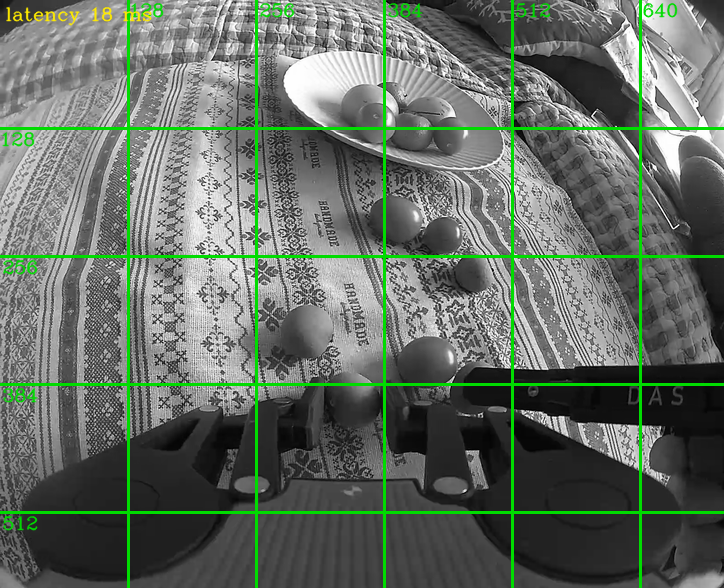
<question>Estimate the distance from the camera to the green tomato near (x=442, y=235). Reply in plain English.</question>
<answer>Looks like 8.7 inches.</answer>
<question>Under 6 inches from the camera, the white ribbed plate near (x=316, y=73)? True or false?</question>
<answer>false</answer>
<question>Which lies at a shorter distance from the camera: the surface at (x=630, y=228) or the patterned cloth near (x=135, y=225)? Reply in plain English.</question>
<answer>It looks like the patterned cloth near (x=135, y=225) is nearer.</answer>
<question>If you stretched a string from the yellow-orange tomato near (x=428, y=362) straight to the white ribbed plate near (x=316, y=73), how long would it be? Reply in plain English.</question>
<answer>About 11.2 inches apart.</answer>
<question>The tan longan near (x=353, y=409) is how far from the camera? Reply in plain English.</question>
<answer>Maybe 5.7 inches.</answer>
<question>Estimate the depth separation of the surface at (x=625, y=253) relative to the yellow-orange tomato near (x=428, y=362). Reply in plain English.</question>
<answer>4.6 inches.</answer>
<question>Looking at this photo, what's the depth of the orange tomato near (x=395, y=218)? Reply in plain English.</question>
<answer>8.4 inches, roughly.</answer>
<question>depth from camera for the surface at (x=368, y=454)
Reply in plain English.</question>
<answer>The depth is 6.3 inches.</answer>
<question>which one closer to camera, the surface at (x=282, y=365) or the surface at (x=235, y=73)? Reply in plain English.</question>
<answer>the surface at (x=282, y=365)</answer>
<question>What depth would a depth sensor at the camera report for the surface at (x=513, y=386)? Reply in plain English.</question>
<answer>The camera is 4.4 inches from the surface at (x=513, y=386).</answer>
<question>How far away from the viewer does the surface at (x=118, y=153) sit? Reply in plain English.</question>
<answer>It's roughly 7.8 inches from the lens.</answer>
